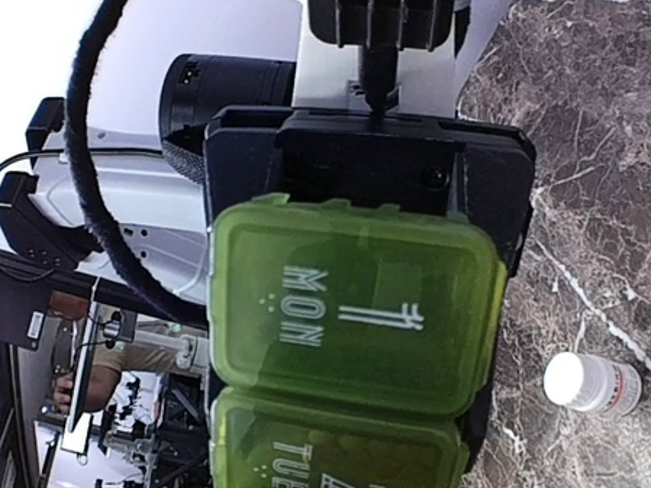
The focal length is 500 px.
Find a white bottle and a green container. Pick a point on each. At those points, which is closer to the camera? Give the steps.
White bottle: at (587, 384), depth ≈ 22.9 cm
Green container: at (342, 304), depth ≈ 7.1 cm
Compare the depths: 7.1 < 22.9
Closer to the camera: green container
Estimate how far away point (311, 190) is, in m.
0.14
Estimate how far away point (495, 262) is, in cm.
6.6
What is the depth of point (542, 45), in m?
0.41
